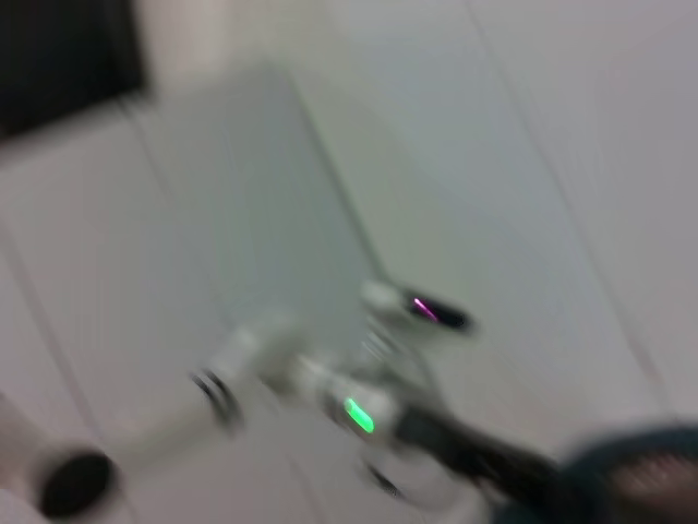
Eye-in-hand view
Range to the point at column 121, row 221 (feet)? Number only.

4.0

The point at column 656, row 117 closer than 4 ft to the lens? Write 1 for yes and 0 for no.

1

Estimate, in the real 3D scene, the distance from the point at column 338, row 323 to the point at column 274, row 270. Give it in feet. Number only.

0.5

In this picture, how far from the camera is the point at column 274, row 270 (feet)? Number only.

4.2

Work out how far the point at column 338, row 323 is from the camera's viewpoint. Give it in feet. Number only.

4.2

